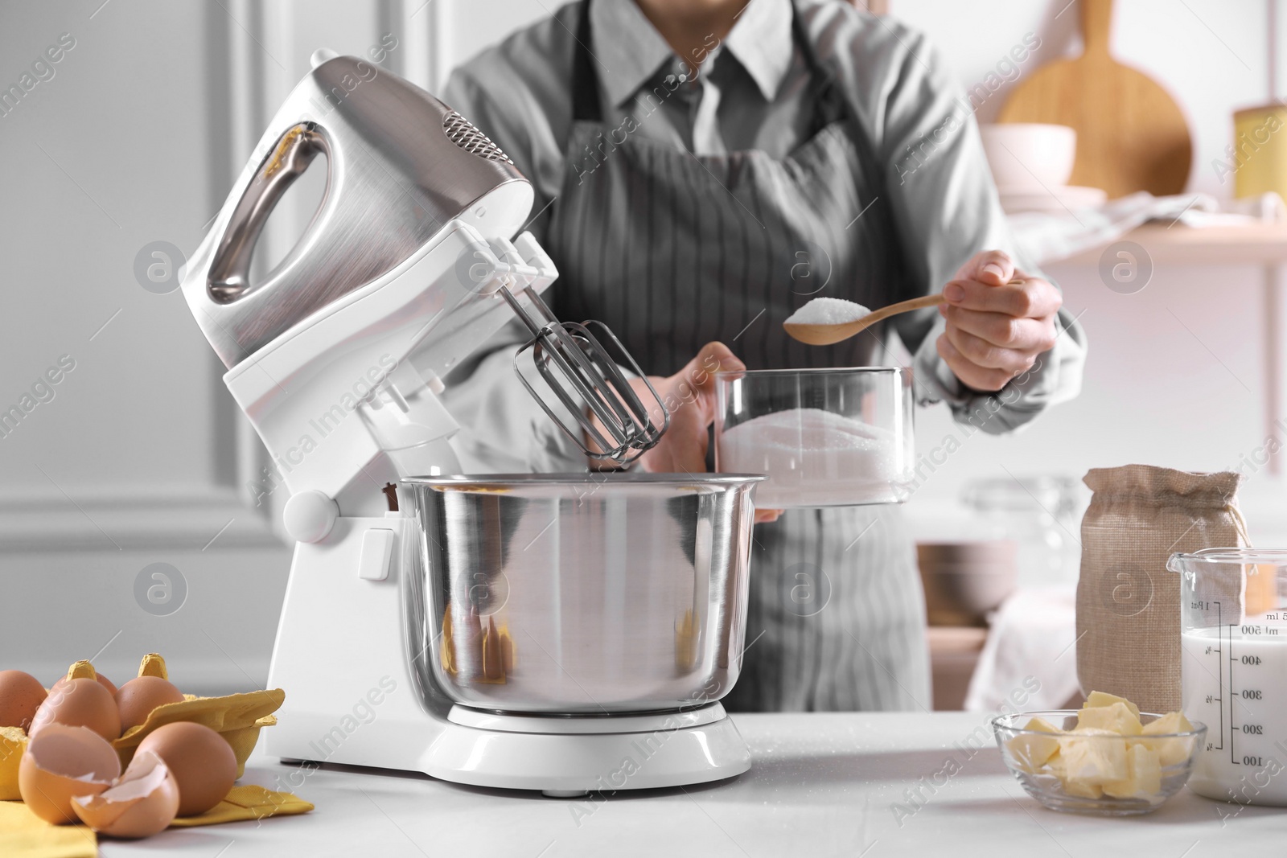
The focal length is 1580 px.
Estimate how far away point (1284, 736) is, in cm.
89.6
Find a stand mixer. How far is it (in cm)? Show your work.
Position in the image: (394, 427)
Edge pixels: (291, 92), (595, 787)
Apparent span = sqrt((595 - 291)^2 + (787 - 92)^2) = 759 px
Actual span ≈ 46.5 cm
Depth = focal length * actual span / apparent span = 1580 * 46.5 / 759 = 96.8 cm
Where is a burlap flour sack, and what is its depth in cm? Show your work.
Position in the image: (1142, 575)
Edge pixels: (1113, 694), (1170, 470)
Apparent span = sqrt((1170 - 1113)^2 + (694 - 470)^2) = 231 px
Actual span ≈ 14.7 cm
Depth = focal length * actual span / apparent span = 1580 * 14.7 / 231 = 100.5 cm
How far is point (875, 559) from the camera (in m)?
1.539
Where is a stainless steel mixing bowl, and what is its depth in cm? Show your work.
Position in the image: (579, 589)
Edge pixels: (405, 594), (744, 585)
Apparent span = sqrt((744 - 405)^2 + (594 - 585)^2) = 339 px
Actual span ≈ 19.5 cm
Depth = focal length * actual span / apparent span = 1580 * 19.5 / 339 = 90.9 cm
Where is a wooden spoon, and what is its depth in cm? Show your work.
Position in the image: (860, 324)
Edge pixels: (791, 337), (1022, 281)
Apparent span = sqrt((1022 - 791)^2 + (337 - 281)^2) = 238 px
Actual span ≈ 17.2 cm
Depth = focal length * actual span / apparent span = 1580 * 17.2 / 238 = 114.2 cm
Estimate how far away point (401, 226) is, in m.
0.944
